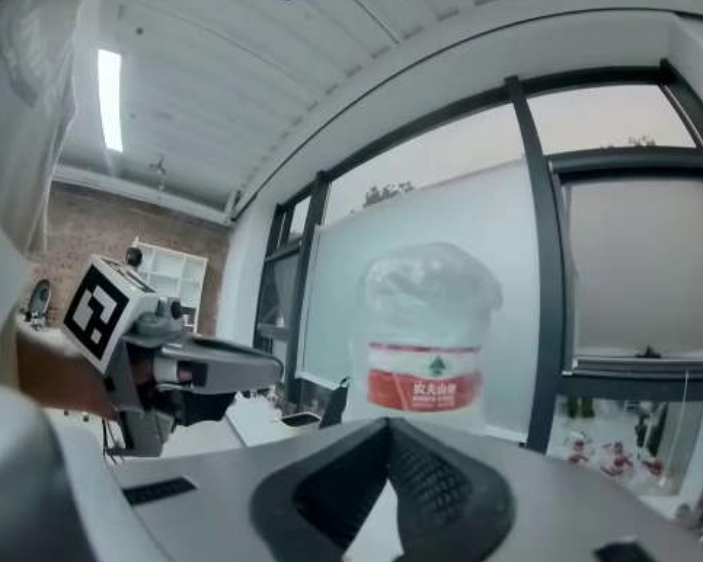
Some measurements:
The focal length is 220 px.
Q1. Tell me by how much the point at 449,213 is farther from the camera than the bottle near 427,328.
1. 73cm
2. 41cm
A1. 1. 73cm

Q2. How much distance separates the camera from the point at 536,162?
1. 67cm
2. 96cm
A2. 1. 67cm

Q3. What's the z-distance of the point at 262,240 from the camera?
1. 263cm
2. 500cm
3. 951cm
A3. 1. 263cm

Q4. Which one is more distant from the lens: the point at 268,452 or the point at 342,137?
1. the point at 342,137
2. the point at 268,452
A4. 1. the point at 342,137

